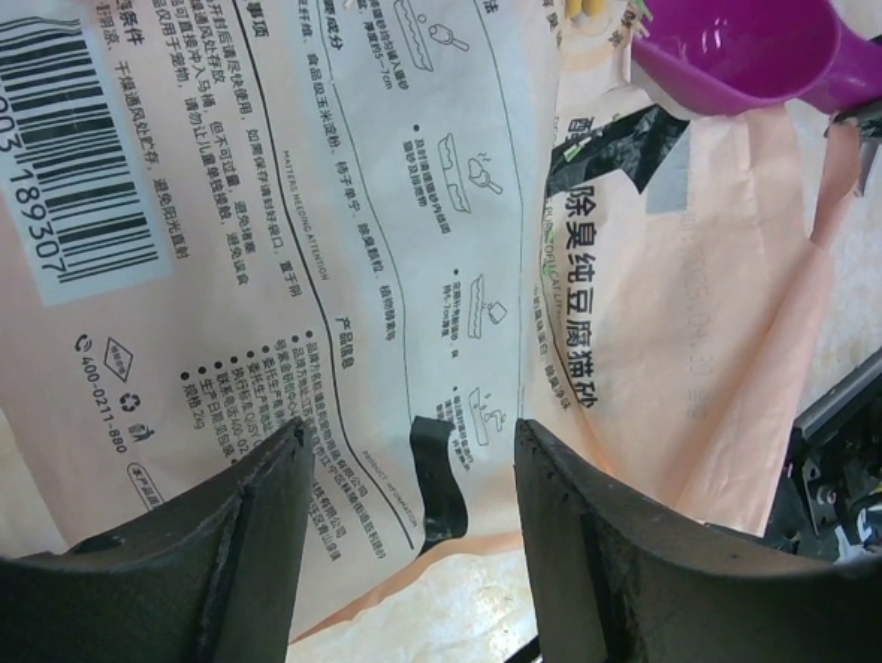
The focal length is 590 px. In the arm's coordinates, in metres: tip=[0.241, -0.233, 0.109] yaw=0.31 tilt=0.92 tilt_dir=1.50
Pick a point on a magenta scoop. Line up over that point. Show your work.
Magenta scoop: pixel (727, 56)
Spot straight below the gripper: (361, 416)
Error right in the image ≈ 0.154 m
Error up in the image ≈ 0.139 m
Image right, in the arm's axes = (cos(yaw), sin(yaw)) = (cos(0.31), sin(0.31)) = (0.952, 0.305)
Image up, in the arm's axes = (-sin(yaw), cos(yaw)) = (-0.305, 0.952)
Move = error right × image right + error up × image up = 0.154 × (0.952, 0.305) + 0.139 × (-0.305, 0.952) = (0.104, 0.179) m
Goal = tip + move = (0.241, -0.233) + (0.104, 0.179) = (0.345, -0.054) m
Distance to move = √(0.104² + 0.179²) = 0.207 m
Lined up already (within 0.02 m)? 0.207 ≥ 0.02, so no
